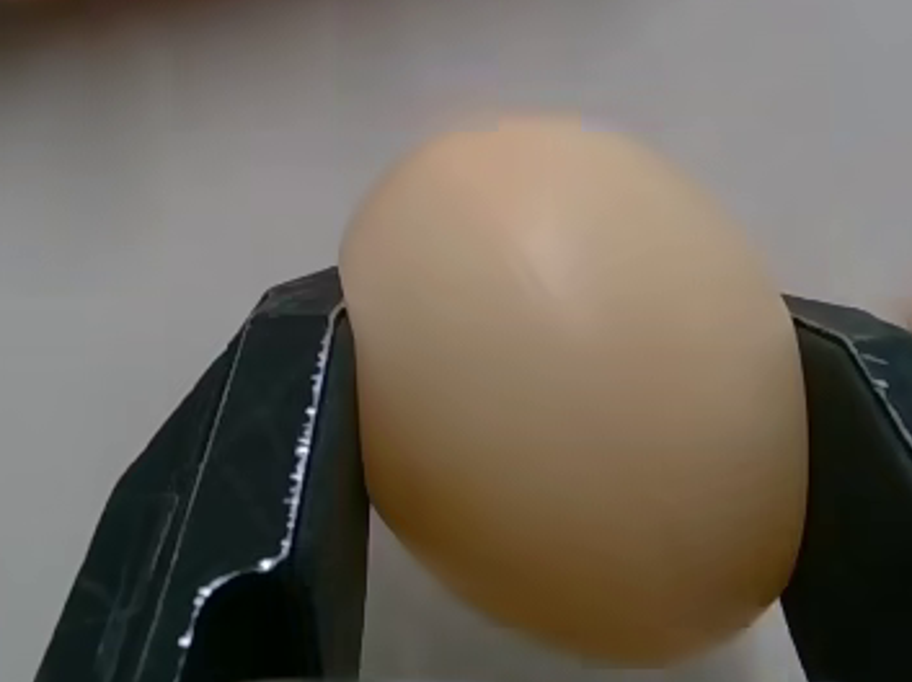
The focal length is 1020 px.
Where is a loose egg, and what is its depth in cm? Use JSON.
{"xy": [572, 383], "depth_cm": 7.2}
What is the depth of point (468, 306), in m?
0.075
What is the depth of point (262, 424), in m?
0.067
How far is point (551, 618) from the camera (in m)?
0.076
